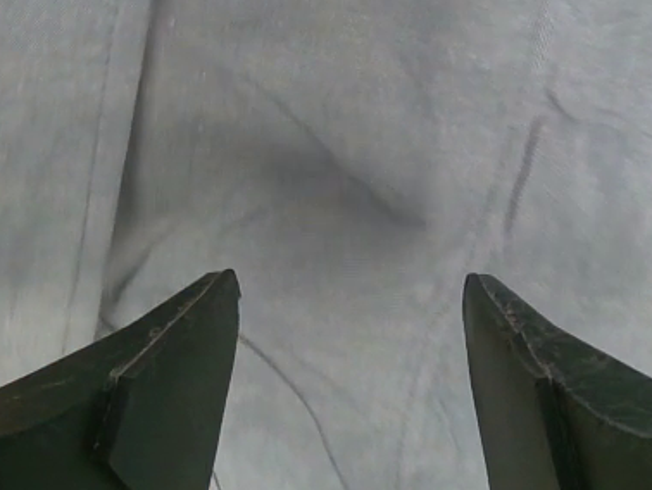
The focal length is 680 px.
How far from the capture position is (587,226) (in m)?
0.176

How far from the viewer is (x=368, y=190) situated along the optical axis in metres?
0.174

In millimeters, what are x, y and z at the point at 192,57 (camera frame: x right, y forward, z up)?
(-31, 158, 44)

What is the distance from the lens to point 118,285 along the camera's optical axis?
185 mm

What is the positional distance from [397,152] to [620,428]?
0.114 meters

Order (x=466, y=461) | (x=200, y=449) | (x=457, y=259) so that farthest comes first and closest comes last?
(x=466, y=461)
(x=457, y=259)
(x=200, y=449)

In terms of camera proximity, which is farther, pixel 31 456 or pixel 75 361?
pixel 75 361

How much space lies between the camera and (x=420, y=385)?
199 mm

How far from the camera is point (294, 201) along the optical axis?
17.6 centimetres

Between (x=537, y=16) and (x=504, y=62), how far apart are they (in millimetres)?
13

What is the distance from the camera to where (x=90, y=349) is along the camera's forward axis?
102 millimetres

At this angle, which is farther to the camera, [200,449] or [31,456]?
[200,449]

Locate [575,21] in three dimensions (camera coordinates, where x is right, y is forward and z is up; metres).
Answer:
(0.059, 0.155, 0.053)

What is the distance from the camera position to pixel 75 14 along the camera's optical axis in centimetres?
15.5

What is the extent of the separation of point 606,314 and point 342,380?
0.254 ft

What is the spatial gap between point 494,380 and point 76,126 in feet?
0.372

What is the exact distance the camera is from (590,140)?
167mm

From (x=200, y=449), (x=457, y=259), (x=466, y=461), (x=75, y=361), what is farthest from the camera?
(x=466, y=461)

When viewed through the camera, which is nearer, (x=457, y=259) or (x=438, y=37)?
(x=438, y=37)

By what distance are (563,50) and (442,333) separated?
83 millimetres

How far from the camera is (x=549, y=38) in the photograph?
156mm

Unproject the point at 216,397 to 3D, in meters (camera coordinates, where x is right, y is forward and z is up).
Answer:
(-0.021, 0.134, -0.029)
